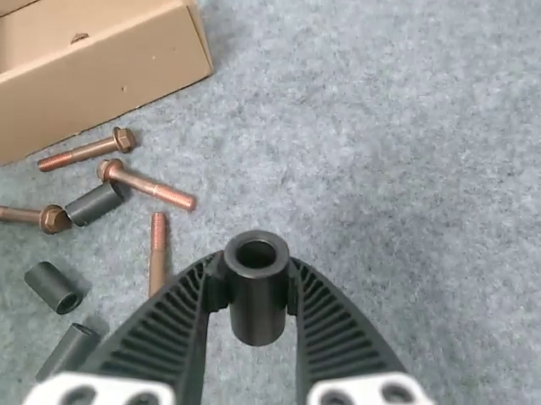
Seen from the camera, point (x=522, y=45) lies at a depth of 0.289 m.
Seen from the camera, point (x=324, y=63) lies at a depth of 0.303 m.
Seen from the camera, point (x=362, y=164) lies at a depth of 0.263 m.
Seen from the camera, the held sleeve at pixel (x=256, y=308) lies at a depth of 0.119 m.
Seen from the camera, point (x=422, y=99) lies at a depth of 0.279 m.
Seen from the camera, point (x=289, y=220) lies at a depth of 0.252 m.
